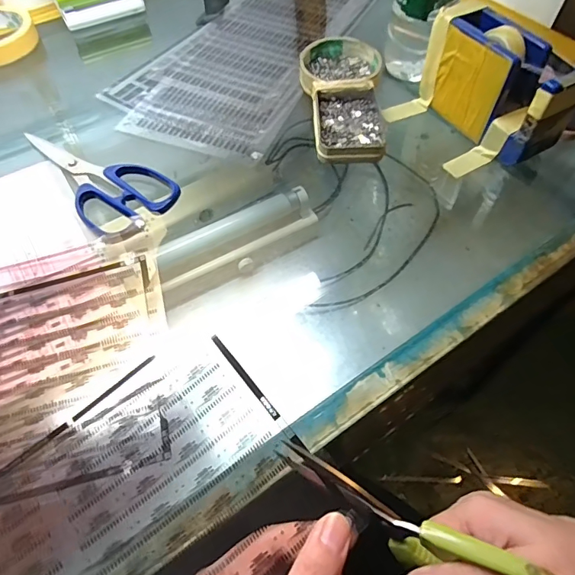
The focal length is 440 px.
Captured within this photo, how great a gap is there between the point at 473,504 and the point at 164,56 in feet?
1.71

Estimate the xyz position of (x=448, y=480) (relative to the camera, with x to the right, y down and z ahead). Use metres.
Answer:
(0.367, 0.441, 1.011)

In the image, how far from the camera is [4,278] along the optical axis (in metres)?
0.34

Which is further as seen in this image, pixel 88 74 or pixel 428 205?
pixel 88 74

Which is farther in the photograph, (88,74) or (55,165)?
(88,74)

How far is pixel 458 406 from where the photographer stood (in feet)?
3.73

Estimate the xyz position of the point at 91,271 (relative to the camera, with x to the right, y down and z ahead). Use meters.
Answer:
(-0.148, -0.012, 0.333)

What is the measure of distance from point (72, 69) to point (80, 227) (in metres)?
0.43

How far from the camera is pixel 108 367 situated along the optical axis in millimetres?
295

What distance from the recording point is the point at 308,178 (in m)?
0.63

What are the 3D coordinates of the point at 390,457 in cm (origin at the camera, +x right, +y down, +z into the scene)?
(23.7, 39.4, 102.0)

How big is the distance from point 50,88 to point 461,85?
1.900 ft

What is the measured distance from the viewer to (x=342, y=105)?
17.40 inches

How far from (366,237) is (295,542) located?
0.42m

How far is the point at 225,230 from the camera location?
1.671ft

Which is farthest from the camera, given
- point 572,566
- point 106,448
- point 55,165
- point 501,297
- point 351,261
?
point 351,261

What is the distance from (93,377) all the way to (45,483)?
6.7 cm

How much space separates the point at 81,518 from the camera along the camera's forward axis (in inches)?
9.55

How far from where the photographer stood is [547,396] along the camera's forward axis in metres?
1.04

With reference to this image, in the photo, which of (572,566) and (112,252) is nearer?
(572,566)

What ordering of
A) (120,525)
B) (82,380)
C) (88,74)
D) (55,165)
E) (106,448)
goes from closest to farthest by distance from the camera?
1. (120,525)
2. (106,448)
3. (82,380)
4. (55,165)
5. (88,74)

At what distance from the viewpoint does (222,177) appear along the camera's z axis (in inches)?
22.72

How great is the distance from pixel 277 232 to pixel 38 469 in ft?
1.17
